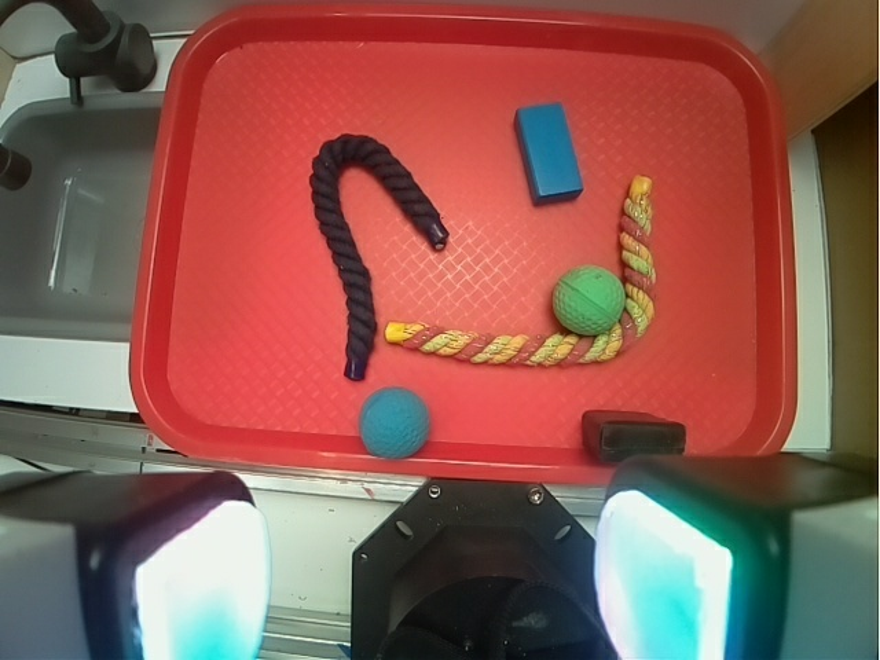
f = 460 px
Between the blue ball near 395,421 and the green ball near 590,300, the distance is 13 centimetres.
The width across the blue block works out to 3 centimetres.
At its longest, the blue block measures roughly 7 centimetres.
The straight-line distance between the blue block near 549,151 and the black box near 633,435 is 18 centimetres.
